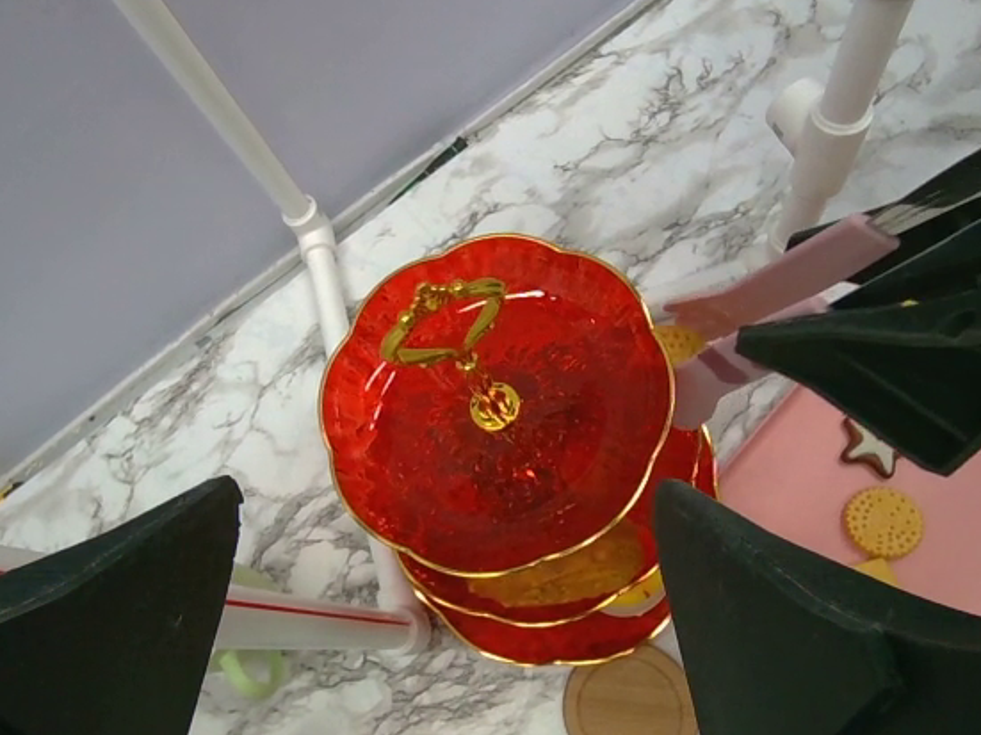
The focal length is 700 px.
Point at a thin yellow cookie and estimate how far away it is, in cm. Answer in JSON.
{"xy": [883, 520], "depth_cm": 47.1}
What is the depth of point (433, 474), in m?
0.323
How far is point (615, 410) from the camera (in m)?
0.305
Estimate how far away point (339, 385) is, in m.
0.327
